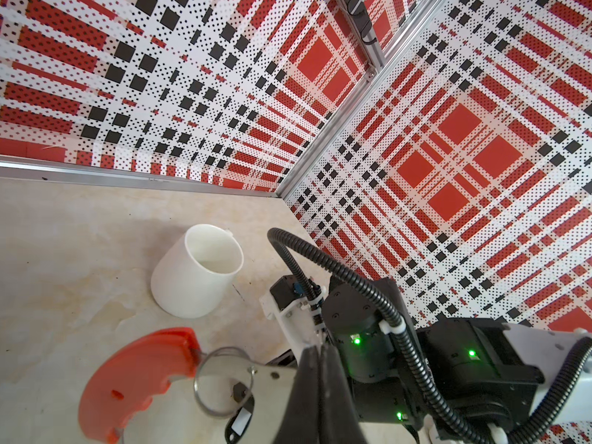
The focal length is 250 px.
open gripper how much for the white cup?
1. 7 inches
2. 15 inches
3. 3 inches
3
What is the distance between the camera and the white cup?
1. 22 inches
2. 42 inches
3. 11 inches
4. 81 inches
3
